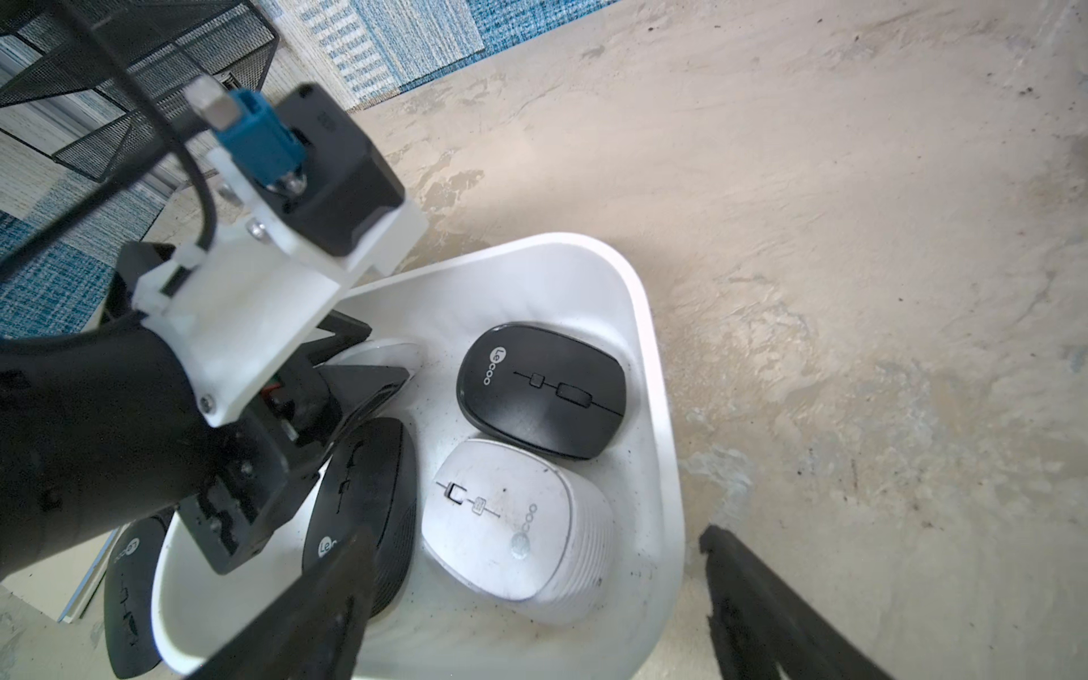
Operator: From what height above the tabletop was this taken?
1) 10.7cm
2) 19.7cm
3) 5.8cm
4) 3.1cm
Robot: 2
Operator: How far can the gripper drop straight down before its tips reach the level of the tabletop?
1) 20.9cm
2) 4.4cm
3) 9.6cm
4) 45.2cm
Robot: 3
